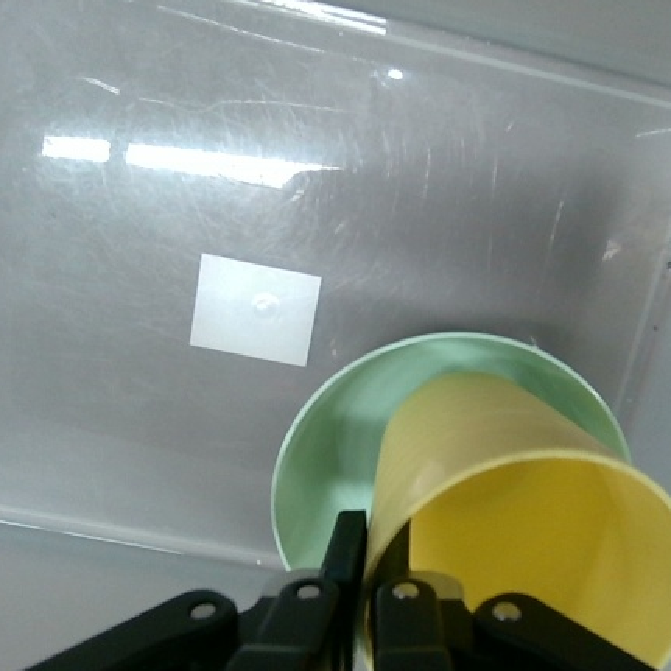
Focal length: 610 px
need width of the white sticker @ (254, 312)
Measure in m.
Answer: roughly 0.045 m
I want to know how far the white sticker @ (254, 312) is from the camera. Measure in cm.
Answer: Somewhere near 22.8 cm.
